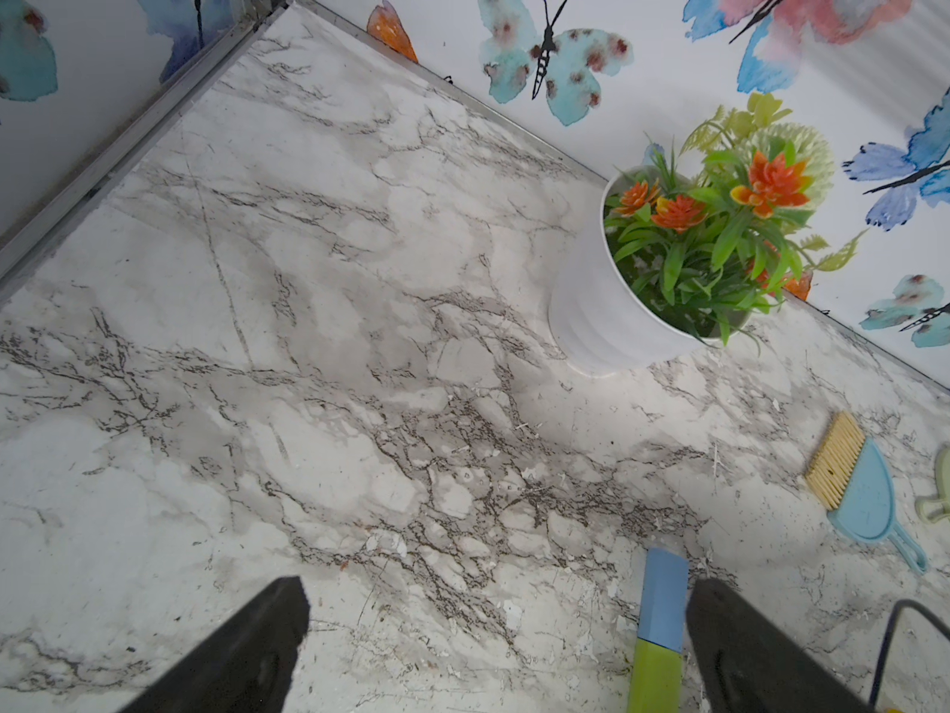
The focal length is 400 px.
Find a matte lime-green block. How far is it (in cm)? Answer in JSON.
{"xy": [658, 664], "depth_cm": 28.2}
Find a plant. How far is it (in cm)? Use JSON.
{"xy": [690, 240], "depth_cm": 22.9}
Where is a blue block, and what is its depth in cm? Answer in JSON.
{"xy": [666, 570], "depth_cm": 30.7}
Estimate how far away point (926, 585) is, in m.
0.413
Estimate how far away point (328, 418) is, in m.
0.278
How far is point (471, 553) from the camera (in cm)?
28.0
